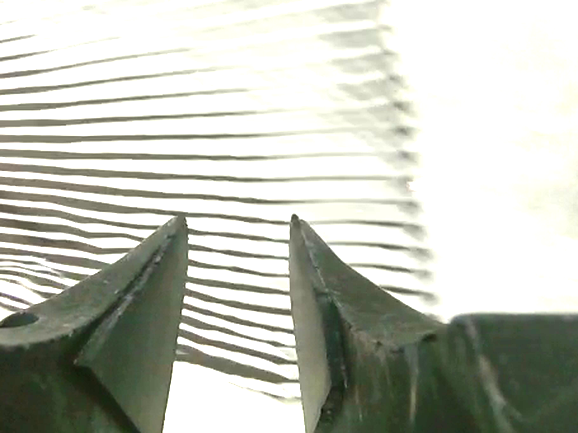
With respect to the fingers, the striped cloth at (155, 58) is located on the left.
